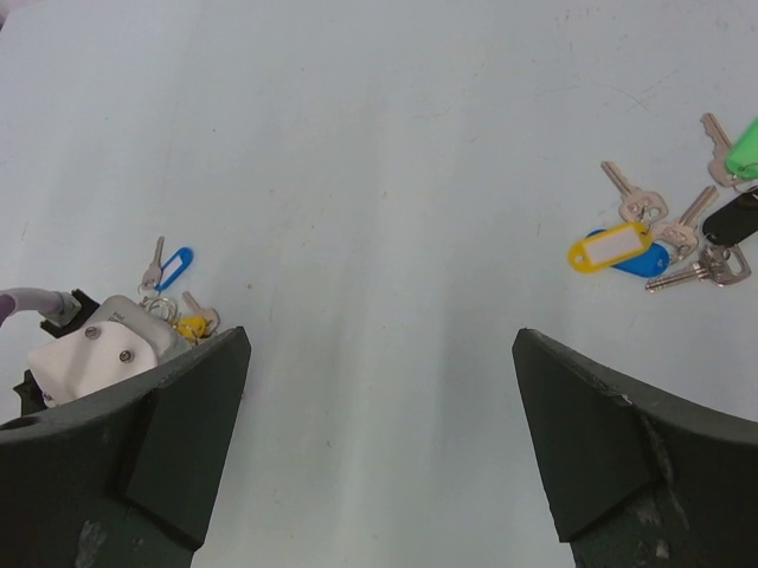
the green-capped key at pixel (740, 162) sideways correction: 8.5 in to the right
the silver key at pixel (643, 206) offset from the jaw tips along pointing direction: 5.5 in
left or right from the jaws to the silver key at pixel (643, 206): right
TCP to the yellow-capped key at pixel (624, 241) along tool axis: 4.6 in
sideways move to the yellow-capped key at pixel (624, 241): 5.8 in to the right
